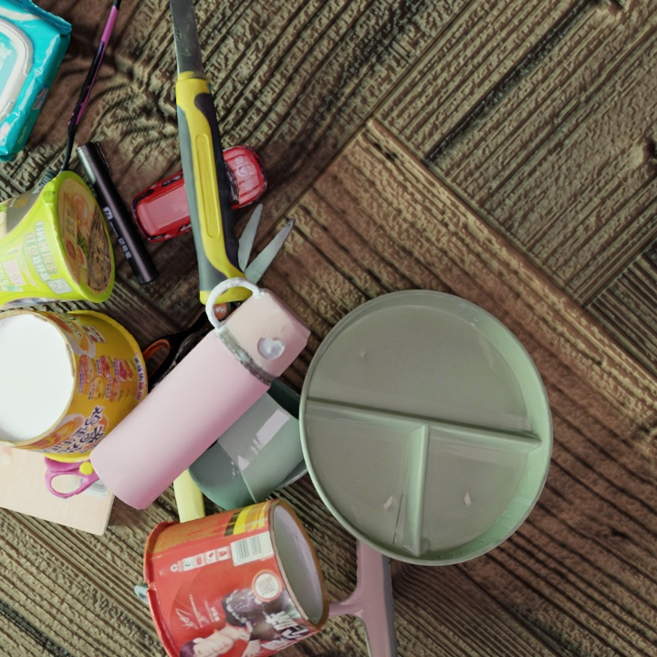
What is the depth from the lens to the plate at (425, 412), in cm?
70.5
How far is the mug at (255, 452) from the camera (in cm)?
74.6
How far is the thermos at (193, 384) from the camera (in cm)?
66.5
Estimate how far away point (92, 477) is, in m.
0.752
